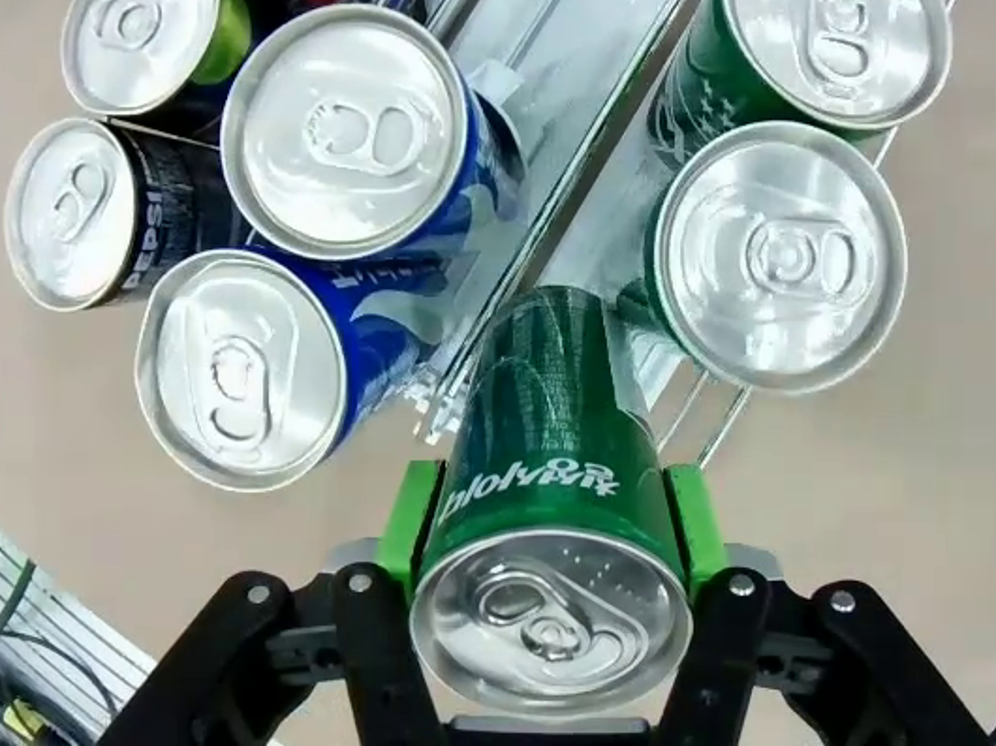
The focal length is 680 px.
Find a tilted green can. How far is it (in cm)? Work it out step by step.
Pixel: (538, 408)
Opposite edges: (438, 500), (666, 500)
Apparent size = 666 - 438 = 228 px
Real size ≈ 4.1 cm
Distance = focal length · real size / apparent size = 680 · 4.1 / 228 = 12.2 cm
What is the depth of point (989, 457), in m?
0.265
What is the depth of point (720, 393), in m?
0.268
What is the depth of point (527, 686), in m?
0.107
